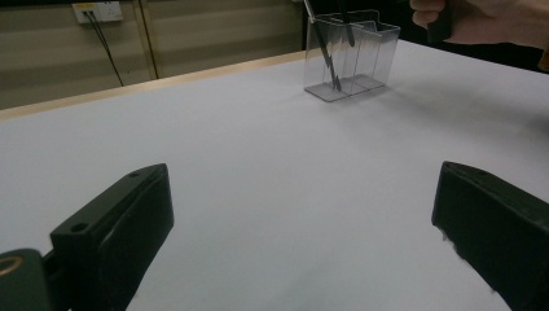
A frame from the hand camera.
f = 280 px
Which of pixel (121, 259) and pixel (198, 139) is the camera farther from? Answer: pixel (198, 139)
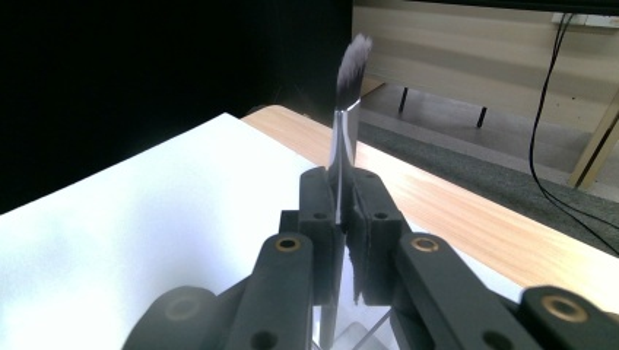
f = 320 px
Which of pixel (440, 199) and pixel (583, 279) is the camera farther from? Answer: pixel (440, 199)
